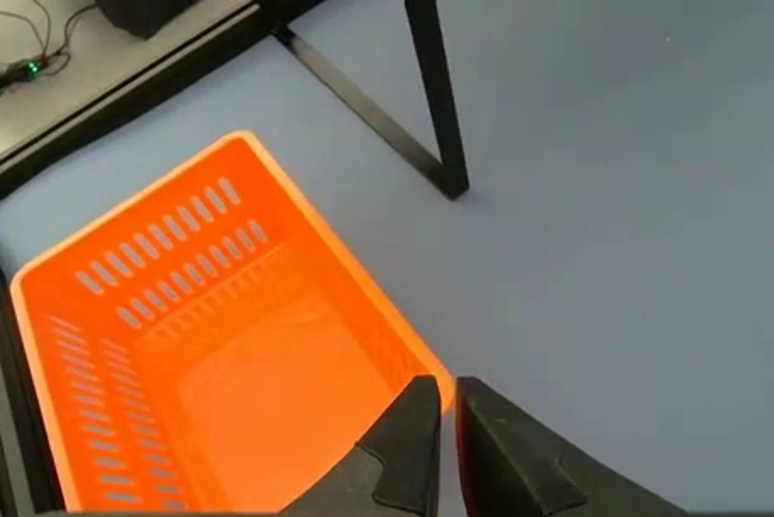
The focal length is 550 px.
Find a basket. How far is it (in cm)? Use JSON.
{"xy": [226, 350], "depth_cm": 24.1}
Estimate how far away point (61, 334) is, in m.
0.213
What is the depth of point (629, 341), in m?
0.203
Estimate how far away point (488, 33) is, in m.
0.311
